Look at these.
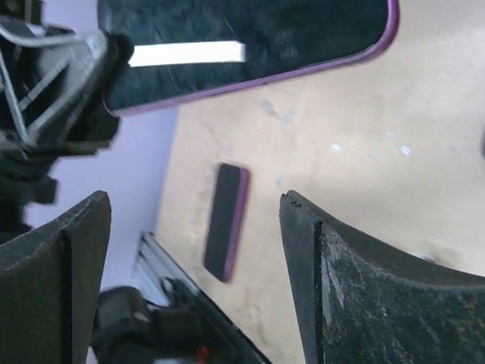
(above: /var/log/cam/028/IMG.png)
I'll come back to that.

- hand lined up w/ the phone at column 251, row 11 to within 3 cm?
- No
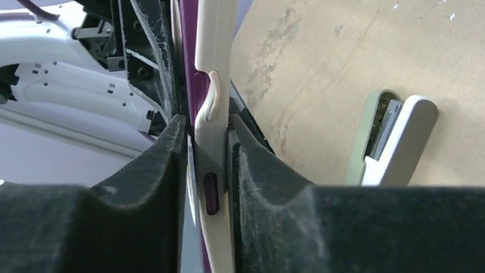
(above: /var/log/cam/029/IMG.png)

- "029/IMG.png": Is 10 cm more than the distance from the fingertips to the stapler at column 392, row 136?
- No
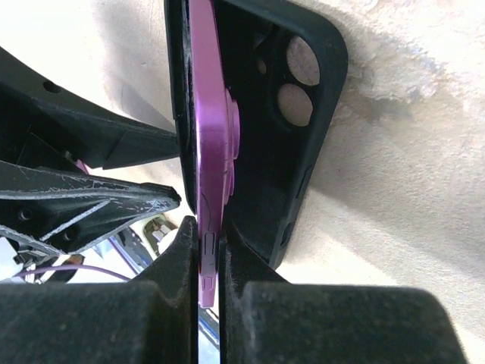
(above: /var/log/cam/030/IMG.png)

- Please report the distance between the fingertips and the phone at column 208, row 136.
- The phone at column 208, row 136 lies roughly 7.8 cm from the fingertips.
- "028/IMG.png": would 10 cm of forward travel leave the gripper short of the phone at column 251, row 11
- No
